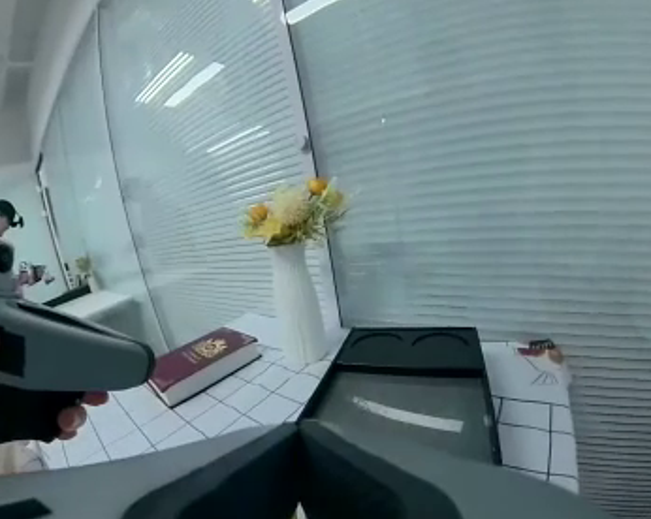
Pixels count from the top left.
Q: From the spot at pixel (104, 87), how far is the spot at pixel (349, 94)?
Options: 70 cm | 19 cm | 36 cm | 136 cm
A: 136 cm
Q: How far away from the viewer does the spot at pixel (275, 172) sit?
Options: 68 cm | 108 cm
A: 68 cm
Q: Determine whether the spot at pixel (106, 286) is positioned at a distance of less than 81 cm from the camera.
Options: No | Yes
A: No
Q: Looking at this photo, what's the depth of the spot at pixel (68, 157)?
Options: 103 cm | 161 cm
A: 161 cm
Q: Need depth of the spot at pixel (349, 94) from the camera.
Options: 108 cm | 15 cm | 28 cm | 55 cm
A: 55 cm
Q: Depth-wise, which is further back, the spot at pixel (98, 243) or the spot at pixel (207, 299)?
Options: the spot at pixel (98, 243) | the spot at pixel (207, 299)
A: the spot at pixel (98, 243)
